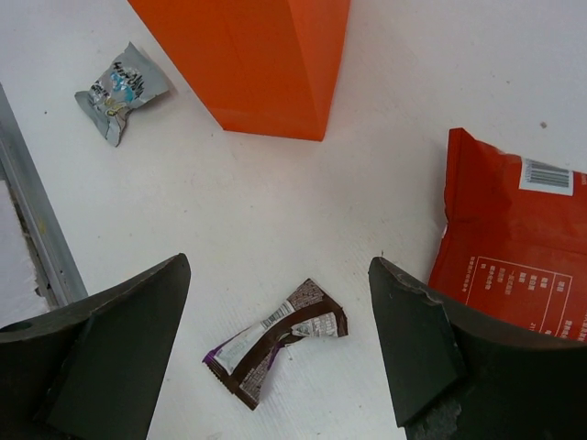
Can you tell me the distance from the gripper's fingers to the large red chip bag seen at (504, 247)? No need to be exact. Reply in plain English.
Distance from the claw tips to the large red chip bag seen at (504, 247) is estimated at 185 mm.
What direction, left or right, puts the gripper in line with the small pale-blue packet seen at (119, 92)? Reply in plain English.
In this image, the small pale-blue packet seen at (119, 92) sits on the gripper's left.
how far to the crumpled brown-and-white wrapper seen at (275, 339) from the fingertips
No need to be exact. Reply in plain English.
Straight-line range from the fingertips to the crumpled brown-and-white wrapper seen at (275, 339): 171 mm.
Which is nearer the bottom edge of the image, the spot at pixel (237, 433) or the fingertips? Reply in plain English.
The spot at pixel (237, 433) is nearer the bottom of the image than the fingertips.
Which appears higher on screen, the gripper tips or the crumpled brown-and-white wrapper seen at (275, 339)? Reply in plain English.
The gripper tips are higher in the picture.
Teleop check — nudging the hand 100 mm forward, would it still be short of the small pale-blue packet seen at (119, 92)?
Yes.
